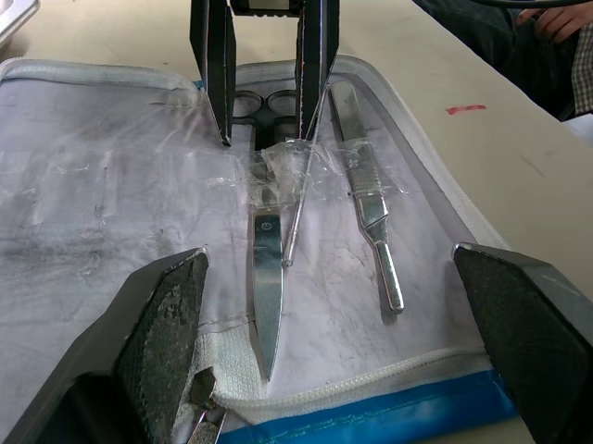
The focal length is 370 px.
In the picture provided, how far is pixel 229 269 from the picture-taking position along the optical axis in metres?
0.10

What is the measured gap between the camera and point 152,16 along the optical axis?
0.24 m

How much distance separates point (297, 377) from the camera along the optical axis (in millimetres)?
81

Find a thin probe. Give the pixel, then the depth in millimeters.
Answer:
(296, 217), 112 millimeters

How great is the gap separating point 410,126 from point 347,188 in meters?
0.05

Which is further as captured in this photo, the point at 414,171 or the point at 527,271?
the point at 414,171

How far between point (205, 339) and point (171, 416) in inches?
0.75

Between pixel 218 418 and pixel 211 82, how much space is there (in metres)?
0.11

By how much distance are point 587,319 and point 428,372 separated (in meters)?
0.03

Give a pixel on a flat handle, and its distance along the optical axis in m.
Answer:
(370, 212), 0.114 m

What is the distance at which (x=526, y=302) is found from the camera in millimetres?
69

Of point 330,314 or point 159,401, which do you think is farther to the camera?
point 330,314

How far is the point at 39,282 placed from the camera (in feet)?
0.30

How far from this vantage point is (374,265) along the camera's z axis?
10.2 centimetres

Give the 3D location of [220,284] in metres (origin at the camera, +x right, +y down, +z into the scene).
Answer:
(-0.020, 0.017, 0.097)

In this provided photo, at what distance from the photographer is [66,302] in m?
0.09

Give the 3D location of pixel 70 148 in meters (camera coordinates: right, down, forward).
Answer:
(-0.079, -0.026, 0.126)

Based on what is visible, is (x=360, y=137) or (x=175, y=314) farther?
(x=360, y=137)

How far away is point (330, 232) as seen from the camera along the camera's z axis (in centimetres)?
10.9
